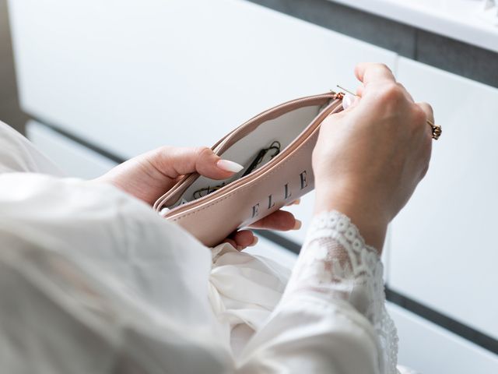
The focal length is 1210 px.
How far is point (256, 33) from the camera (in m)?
1.197
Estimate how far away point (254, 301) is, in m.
0.821
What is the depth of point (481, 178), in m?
1.087
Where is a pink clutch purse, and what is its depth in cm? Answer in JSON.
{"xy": [260, 174], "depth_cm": 88.5}
